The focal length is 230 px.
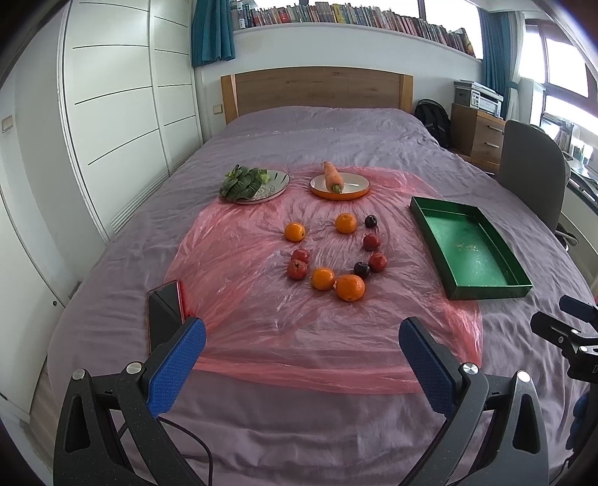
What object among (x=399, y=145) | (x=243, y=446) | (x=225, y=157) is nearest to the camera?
(x=243, y=446)

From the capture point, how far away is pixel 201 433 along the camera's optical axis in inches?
7.70

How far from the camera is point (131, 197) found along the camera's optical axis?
0.943 m

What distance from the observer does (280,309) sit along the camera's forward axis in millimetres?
331

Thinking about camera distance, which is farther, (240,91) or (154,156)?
(240,91)

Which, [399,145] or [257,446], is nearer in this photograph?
[257,446]

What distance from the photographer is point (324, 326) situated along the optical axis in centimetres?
30.5

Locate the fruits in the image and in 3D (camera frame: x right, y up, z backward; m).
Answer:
(323, 279), at (0.037, -0.042, -0.360)

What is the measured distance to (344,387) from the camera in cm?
23.6

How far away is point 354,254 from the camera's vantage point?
1.371 ft

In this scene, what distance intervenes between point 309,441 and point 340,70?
79.37 inches

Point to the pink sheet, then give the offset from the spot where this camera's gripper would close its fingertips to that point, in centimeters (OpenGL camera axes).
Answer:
(239,299), offset (-9.4, -3.9, -21.5)

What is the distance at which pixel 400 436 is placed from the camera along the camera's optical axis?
7.11 inches

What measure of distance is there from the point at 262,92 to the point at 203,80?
56.2 centimetres

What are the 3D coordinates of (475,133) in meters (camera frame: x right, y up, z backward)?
(1.387, 0.947, -1.237)

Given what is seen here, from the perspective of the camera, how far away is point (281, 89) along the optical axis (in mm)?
1470

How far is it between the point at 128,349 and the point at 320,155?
869mm

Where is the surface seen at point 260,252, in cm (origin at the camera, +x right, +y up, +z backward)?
(-7.4, 0.0, -42.1)

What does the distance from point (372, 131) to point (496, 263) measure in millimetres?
1116
